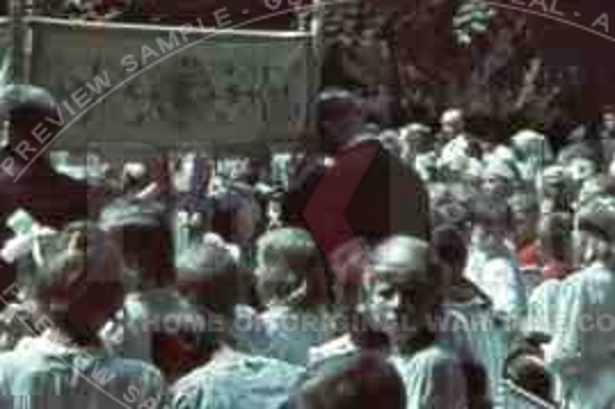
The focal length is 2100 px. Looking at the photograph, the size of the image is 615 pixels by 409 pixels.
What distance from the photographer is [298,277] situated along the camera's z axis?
4.58 metres

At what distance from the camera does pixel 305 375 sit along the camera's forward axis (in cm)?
434

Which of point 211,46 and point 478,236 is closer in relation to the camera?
point 211,46

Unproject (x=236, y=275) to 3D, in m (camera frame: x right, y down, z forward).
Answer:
(-0.15, 0.15, 4.54)

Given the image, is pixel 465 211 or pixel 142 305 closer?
pixel 142 305

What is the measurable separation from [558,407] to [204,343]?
0.93 meters

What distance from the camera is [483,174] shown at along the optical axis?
566cm

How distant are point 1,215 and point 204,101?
581 millimetres

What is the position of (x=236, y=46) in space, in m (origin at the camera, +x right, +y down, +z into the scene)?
(-0.17, -0.37, 5.00)

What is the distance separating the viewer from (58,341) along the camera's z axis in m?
4.37

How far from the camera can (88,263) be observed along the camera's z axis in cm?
445

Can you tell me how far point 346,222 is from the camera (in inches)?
195

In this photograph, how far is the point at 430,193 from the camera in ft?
17.9

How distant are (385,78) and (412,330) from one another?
82cm

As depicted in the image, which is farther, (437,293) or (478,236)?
(478,236)

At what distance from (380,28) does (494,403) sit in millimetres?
937

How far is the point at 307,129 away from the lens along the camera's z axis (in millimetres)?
5310

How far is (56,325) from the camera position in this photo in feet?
14.4

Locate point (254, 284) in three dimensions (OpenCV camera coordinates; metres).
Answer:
(-0.12, 0.18, 4.70)

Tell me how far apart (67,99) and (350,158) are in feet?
2.27

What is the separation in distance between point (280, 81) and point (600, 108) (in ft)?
2.53
